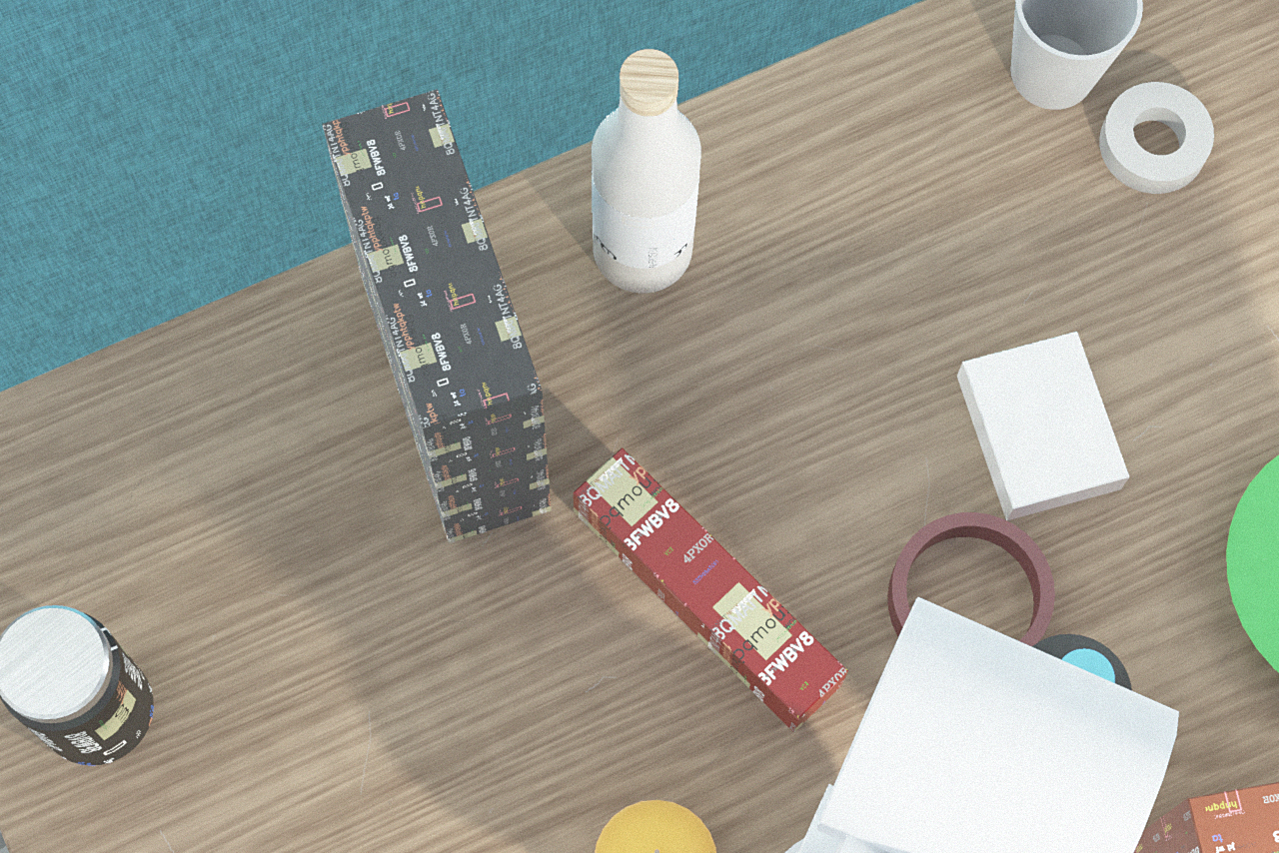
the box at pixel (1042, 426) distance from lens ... 1.4 meters
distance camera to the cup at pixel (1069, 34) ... 1.5 meters
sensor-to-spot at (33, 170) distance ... 2.0 meters
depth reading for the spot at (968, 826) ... 1.0 meters
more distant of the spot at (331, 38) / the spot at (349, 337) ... the spot at (331, 38)
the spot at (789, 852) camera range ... 1.3 meters
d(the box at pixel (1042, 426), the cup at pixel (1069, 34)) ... 0.3 meters
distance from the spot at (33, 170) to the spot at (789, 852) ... 1.0 meters
